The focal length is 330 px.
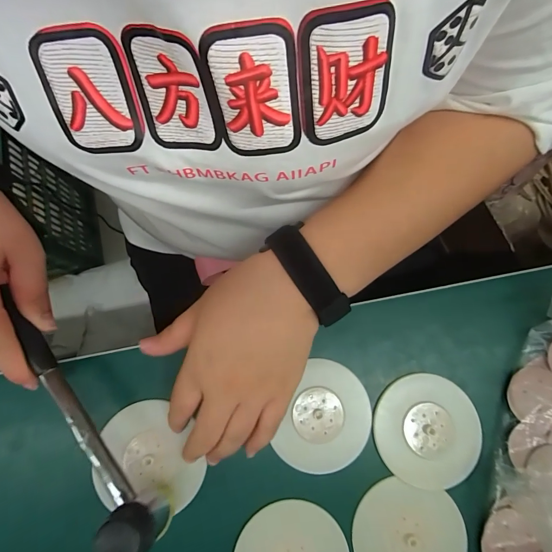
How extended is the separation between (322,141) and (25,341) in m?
0.25

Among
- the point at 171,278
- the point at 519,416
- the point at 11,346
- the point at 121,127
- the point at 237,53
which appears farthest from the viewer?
the point at 171,278

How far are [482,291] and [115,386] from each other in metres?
0.33

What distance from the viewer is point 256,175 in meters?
0.19

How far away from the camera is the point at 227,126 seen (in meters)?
0.16

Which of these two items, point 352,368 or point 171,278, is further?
point 171,278

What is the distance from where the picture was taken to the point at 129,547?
0.18 metres

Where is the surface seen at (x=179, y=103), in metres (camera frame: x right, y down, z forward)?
(-0.048, -0.085, 0.165)

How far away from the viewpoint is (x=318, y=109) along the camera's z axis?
0.15m

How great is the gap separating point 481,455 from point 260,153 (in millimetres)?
285

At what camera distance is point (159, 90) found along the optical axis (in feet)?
0.54

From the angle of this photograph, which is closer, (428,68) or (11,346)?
(428,68)

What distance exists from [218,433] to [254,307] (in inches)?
3.69

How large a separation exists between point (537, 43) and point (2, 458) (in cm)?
45.2

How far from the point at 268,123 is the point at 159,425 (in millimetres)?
241

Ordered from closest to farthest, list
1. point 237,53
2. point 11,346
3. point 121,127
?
point 237,53
point 121,127
point 11,346

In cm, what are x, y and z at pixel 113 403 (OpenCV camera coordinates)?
(-13.2, 10.4, 27.1)

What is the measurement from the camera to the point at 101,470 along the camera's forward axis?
22.2cm

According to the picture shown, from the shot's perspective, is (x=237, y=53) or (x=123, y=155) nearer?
(x=237, y=53)

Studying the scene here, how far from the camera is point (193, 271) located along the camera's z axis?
496 millimetres

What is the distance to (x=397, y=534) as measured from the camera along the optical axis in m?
0.25

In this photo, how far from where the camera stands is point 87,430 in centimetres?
23.1

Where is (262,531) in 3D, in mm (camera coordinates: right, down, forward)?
(-10, 194, 253)
